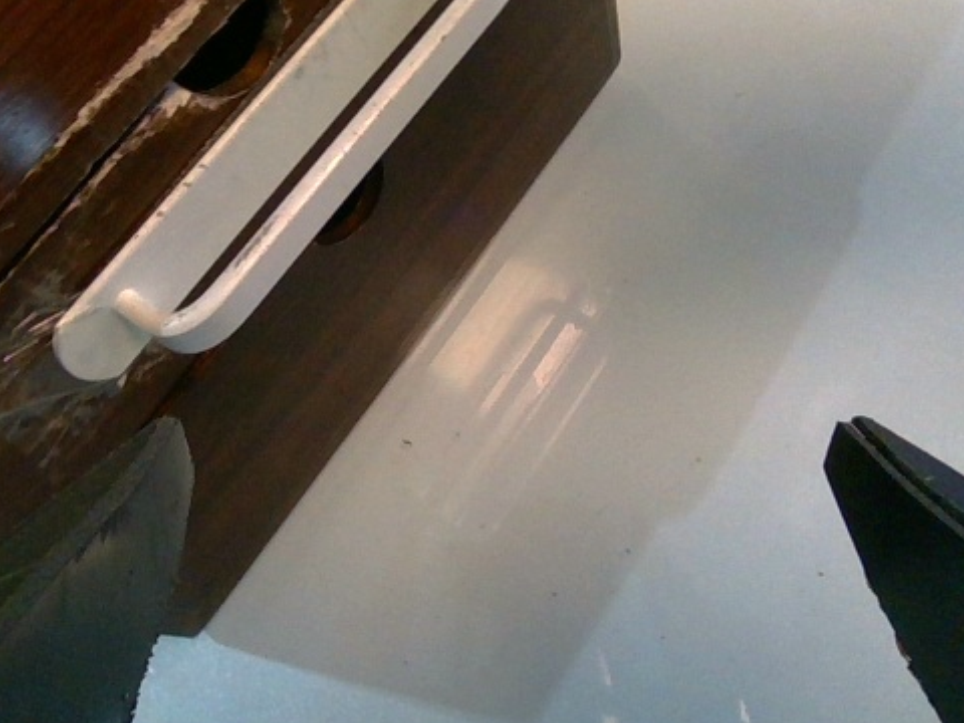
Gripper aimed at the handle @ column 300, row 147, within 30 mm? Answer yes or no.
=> no
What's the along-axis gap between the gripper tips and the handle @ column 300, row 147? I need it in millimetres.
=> 158 mm
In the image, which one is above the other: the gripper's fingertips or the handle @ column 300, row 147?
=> the handle @ column 300, row 147
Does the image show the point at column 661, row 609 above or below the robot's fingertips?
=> below
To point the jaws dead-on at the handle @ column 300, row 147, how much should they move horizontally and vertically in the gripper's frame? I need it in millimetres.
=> left by 48 mm, then down by 20 mm
